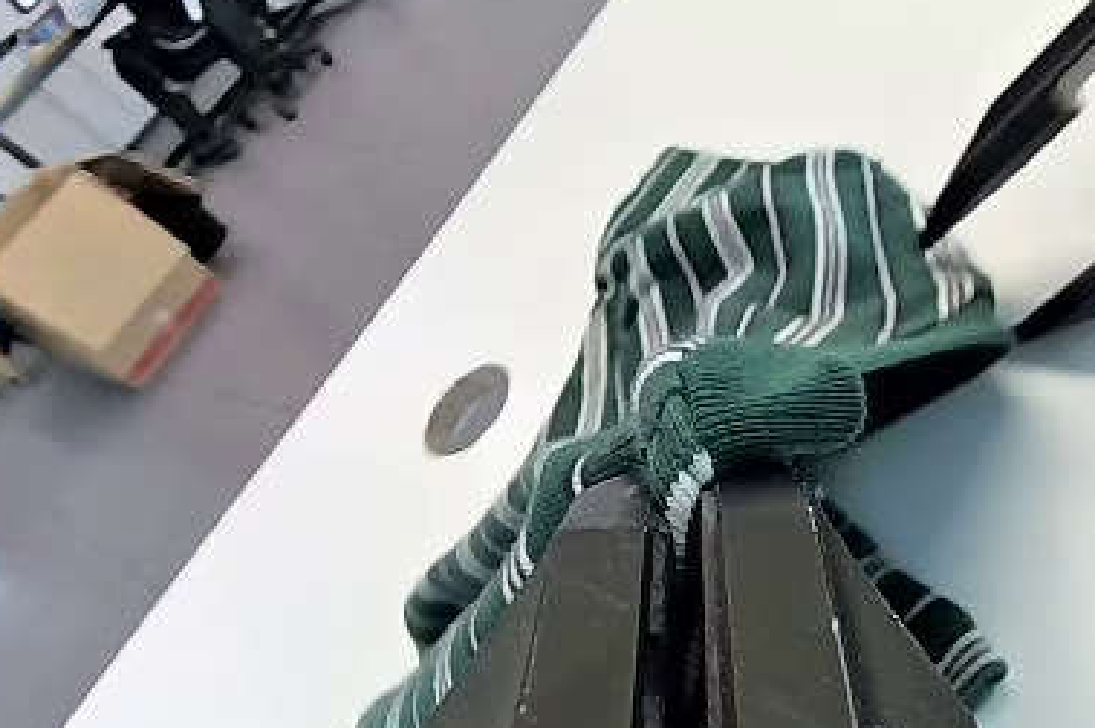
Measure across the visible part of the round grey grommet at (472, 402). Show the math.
Physical span ≈ 5.3 cm
Edges: (428, 448), (503, 372)
Apparent span = √((503 - 428)² + (448 - 372)²) = 107 px
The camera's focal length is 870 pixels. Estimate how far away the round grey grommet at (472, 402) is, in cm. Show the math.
Distance from the camera = focal length · physical span / apparent span = 870 · 5.3 / 107 = 43.1 cm
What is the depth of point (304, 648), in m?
0.40
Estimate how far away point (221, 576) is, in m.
0.47
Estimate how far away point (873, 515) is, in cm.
26.5
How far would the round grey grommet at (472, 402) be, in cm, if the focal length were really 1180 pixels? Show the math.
Distance from the camera = focal length · physical span / apparent span = 1180 · 5.3 / 107 = 58.4 cm
